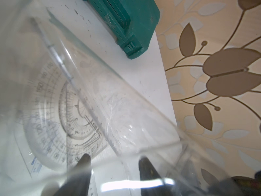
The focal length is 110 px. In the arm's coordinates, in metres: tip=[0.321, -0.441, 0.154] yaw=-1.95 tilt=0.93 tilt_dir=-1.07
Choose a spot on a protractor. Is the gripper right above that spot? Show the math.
Protractor: at (66, 115)
Where the gripper would land: (67, 140)
Offset right in the image ≈ -0.003 m
Offset up in the image ≈ 0.041 m
Image right, in the arm's axes = (cos(yaw), sin(yaw)) = (cos(-1.95), sin(-1.95)) = (-0.370, -0.929)
Image up, in the arm's axes = (-sin(yaw), cos(yaw)) = (0.929, -0.370)
Move = offset right · image right + offset up · image up = -0.003 · (-0.370, -0.929) + 0.041 · (0.929, -0.370) = (0.039, -0.012) m
New position = tip + move = (0.321, -0.441) + (0.039, -0.012) = (0.360, -0.453) m
Distance to move = √(0.039² + (-0.012)²) = 0.041 m
Lined up (within 0.02 m)? 0.041 ≥ 0.02, so no
